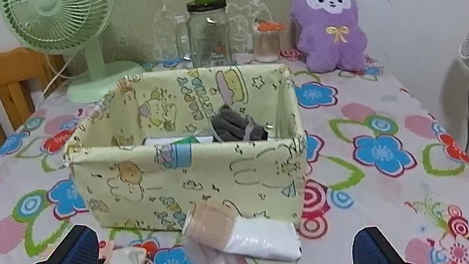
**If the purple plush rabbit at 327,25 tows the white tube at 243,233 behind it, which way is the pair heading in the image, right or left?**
right

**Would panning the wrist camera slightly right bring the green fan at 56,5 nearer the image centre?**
no

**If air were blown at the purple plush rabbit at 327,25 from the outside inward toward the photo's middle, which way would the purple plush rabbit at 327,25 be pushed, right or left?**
left

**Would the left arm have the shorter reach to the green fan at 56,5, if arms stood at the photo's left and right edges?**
yes

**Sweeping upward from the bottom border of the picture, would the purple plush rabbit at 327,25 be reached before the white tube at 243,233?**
no

